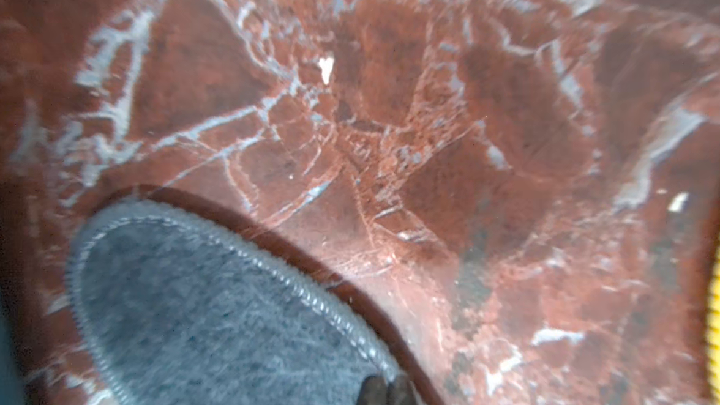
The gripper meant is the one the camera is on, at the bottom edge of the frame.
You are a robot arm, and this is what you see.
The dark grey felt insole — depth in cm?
12.7 centimetres
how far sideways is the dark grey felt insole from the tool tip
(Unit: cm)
Left: 4.6 centimetres
